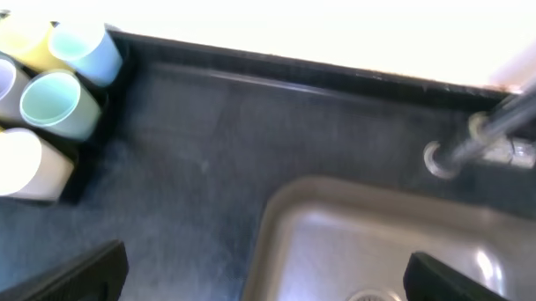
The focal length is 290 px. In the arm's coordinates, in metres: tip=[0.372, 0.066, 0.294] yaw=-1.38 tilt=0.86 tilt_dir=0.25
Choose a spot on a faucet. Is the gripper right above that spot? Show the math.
Faucet: pixel (487, 140)
Spot straight below the gripper: (279, 269)
Gap right in the image ≈ 0.214 m
Gap up in the image ≈ 0.129 m
Image right, in the arm's axes = (cos(yaw), sin(yaw)) = (cos(-1.38), sin(-1.38)) = (0.190, -0.982)
Image up, in the arm's axes = (-sin(yaw), cos(yaw)) = (0.982, 0.190)
Move = gap right * image right + gap up * image up = 0.214 * (0.190, -0.982) + 0.129 * (0.982, 0.190) = (0.167, -0.186) m
Target = tip + move = (0.372, 0.066) + (0.167, -0.186) = (0.539, -0.120) m
Length of the move = sqrt(0.167^2 + (-0.186)^2) = 0.250 m
Lined up (within 0.02 m)? 0.250 >= 0.02, so no
